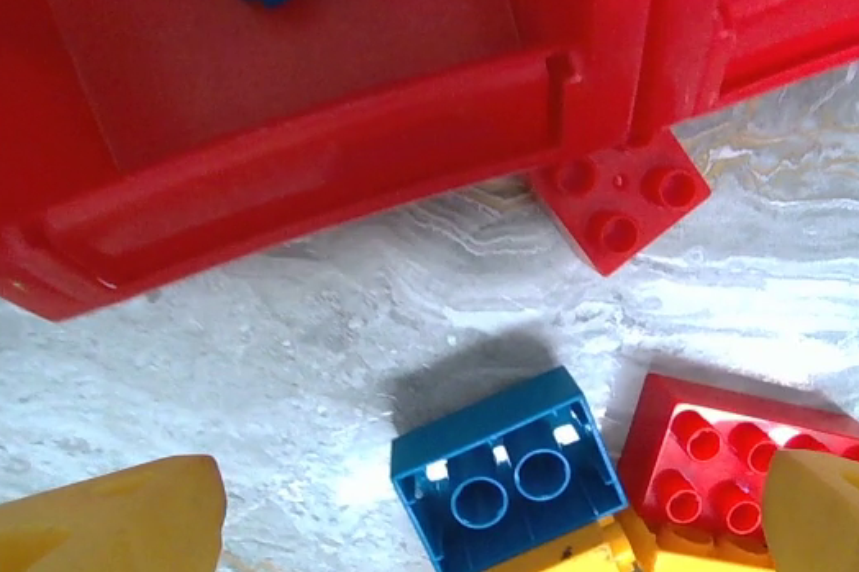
**A stop to keep the red lego at (700,444) from being dragged toward the gripper should go on which side of the red lego at (700,444), left or right, in the camera's view?**
Left.

**Pushing the red lego at (700,444) in a straight line until it touches the blue lego at (509,472): which way does the red lego at (700,444) travel in the camera's view, right or left?**
Left.

